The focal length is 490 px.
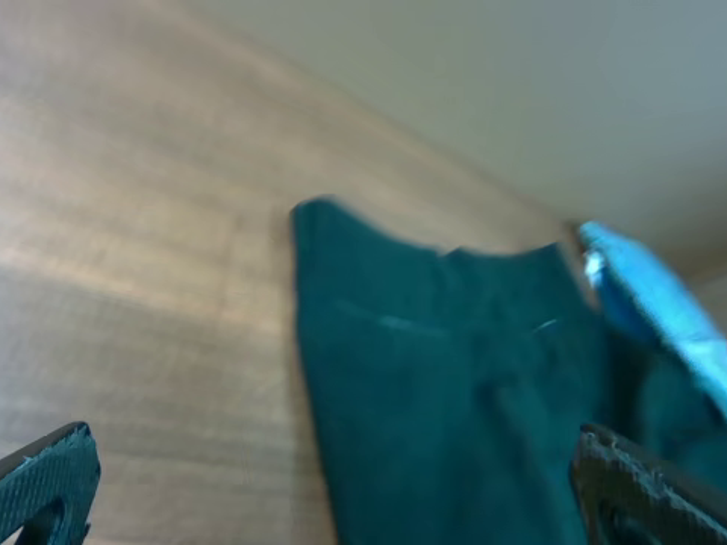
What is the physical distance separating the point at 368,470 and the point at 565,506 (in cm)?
14.8

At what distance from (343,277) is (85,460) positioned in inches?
11.38

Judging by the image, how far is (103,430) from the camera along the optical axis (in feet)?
0.729

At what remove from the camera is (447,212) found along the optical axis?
58.4 cm

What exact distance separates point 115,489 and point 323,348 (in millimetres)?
148

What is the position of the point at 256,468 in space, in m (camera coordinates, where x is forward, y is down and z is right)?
(0.256, 0.104, -0.057)

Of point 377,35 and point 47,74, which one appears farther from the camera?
point 377,35

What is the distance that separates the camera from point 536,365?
457mm

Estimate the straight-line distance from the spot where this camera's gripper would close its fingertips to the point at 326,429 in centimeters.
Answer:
20.3

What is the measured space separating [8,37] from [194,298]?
24.4 centimetres

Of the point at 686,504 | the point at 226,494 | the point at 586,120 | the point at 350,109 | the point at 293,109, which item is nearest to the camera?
the point at 686,504

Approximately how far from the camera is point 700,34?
583 millimetres

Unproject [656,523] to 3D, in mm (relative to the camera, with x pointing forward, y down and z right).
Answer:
(73, 37, 43)

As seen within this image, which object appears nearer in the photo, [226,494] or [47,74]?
[226,494]

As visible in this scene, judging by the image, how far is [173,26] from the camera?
47.9 cm

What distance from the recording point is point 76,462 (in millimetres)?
85

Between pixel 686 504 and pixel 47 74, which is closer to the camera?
pixel 686 504

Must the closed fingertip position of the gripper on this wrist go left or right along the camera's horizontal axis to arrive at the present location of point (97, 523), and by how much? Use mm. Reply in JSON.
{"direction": "left", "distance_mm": 106}

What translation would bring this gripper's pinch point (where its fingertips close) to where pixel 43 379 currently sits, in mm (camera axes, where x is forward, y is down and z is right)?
(125, 16, -143)

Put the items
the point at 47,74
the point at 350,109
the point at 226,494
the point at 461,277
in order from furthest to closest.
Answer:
the point at 350,109 → the point at 461,277 → the point at 47,74 → the point at 226,494

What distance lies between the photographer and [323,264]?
370mm

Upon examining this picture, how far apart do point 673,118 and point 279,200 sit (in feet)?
1.871

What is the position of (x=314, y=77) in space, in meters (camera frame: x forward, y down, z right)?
(0.586, -0.233, -0.060)

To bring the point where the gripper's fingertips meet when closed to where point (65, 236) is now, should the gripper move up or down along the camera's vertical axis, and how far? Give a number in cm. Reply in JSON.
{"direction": "up", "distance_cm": 5.4}

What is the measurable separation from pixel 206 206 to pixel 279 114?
18.2cm

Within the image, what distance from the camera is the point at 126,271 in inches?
11.05

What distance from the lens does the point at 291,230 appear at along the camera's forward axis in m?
0.394
